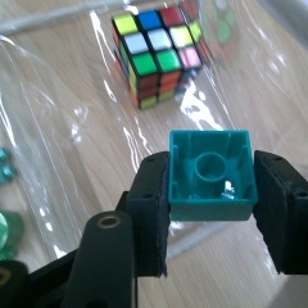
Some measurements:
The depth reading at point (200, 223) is 244 millimeters.
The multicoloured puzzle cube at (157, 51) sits 214 millimeters from the camera.
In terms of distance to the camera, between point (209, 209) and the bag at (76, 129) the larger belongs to the bag at (76, 129).
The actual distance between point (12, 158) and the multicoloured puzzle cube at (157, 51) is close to 146 millimeters.
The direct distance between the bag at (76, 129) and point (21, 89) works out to 58 millimeters.
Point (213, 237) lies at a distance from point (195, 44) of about 166 millimeters.
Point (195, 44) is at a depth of 220 millimeters.
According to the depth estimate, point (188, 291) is 233 millimeters from the camera.
